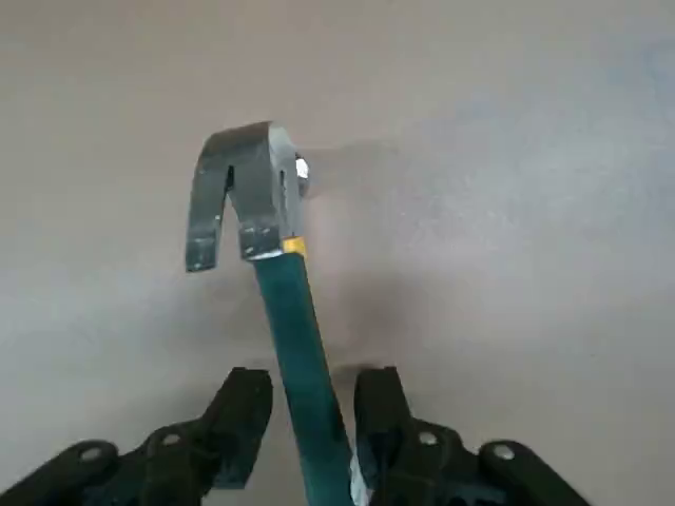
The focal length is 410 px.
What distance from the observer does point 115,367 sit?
19.5 cm

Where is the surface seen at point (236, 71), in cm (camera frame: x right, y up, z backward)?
(-5.0, 8.9, -19.4)

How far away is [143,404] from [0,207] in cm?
12.3

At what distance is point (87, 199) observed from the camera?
199 mm

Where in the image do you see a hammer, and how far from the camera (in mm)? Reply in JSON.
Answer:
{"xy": [276, 274], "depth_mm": 126}

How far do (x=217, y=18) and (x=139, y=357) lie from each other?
0.552 ft

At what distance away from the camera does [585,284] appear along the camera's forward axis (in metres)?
0.178

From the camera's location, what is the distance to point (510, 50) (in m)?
0.183

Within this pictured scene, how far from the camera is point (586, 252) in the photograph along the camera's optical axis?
0.584ft

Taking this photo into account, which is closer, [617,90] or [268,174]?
[268,174]

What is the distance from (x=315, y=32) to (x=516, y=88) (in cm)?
9.6

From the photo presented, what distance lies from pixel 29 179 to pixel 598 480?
301mm

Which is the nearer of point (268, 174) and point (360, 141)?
point (268, 174)

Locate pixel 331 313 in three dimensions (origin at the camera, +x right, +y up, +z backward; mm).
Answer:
(-4, -26, -187)

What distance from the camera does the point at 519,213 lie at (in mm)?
181

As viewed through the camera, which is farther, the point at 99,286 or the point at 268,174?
the point at 99,286

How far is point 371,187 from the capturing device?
187 mm

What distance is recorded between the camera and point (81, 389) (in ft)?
0.645
